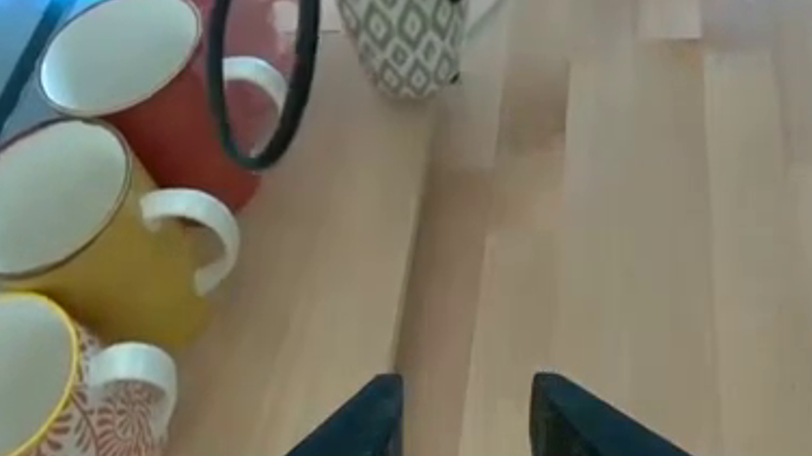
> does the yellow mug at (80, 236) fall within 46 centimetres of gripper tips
yes
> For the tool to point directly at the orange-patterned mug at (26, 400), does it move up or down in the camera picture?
down
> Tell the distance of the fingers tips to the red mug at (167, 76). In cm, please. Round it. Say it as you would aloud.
thirty centimetres
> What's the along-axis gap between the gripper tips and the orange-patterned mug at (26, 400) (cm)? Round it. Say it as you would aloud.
seventeen centimetres
